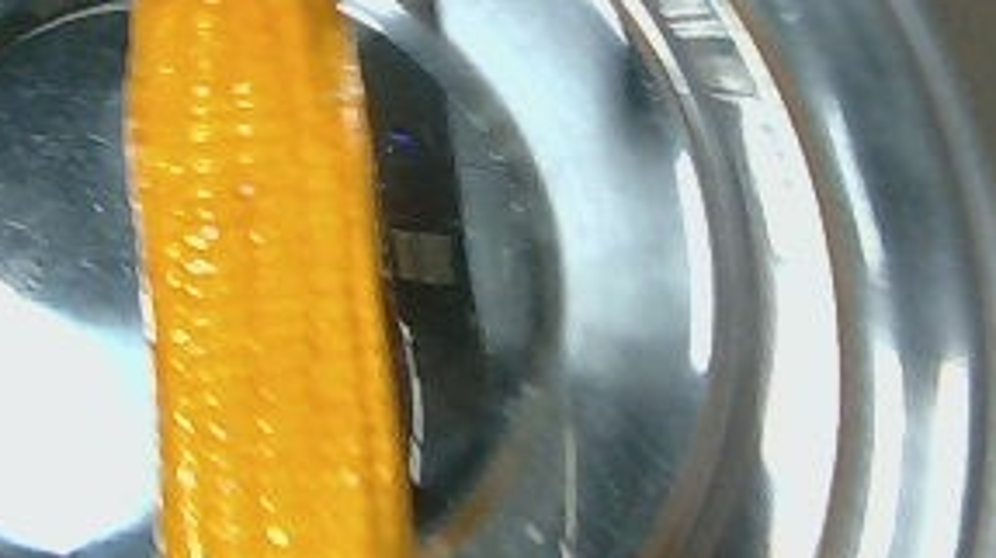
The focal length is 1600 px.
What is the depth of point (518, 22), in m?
0.289
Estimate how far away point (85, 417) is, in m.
0.304
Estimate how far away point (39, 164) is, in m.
0.302
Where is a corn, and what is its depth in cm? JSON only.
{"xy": [282, 525], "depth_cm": 25.2}
